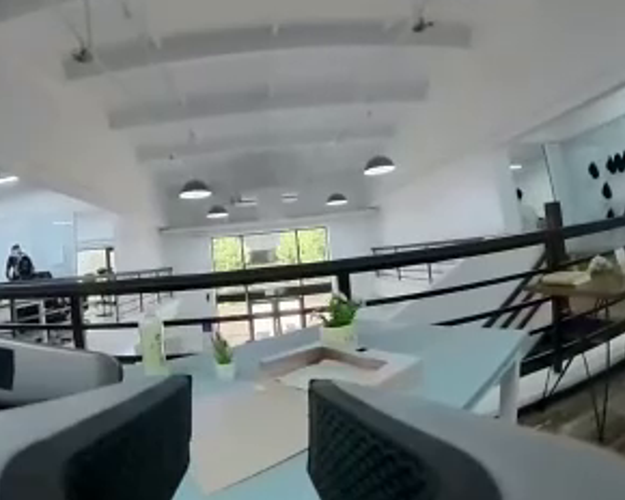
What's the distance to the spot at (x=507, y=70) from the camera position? Around 147.2 inches.
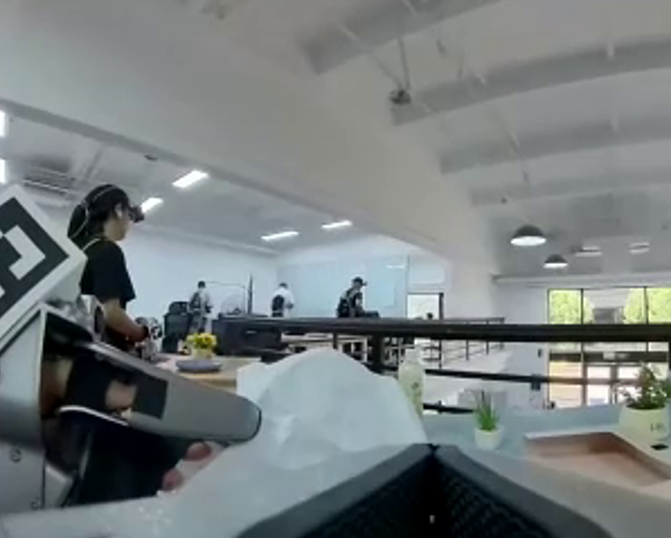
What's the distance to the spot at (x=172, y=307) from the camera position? Around 182.8 inches.
